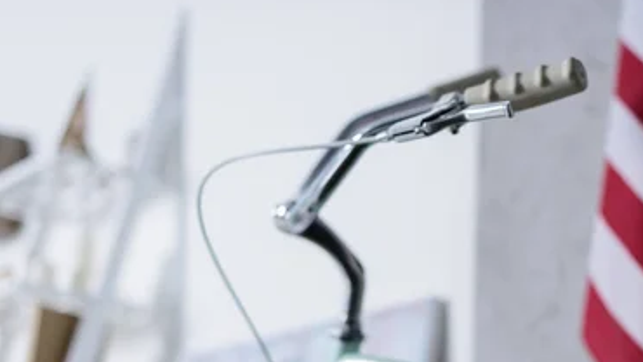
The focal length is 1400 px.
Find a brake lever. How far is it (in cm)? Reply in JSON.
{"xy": [445, 117], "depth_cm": 117.7}
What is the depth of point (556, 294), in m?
1.733
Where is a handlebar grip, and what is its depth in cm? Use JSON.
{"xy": [532, 86], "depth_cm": 112.5}
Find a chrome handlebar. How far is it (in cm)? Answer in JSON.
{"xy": [426, 124], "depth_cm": 118.2}
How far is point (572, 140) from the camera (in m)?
1.753
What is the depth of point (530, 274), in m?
1.756
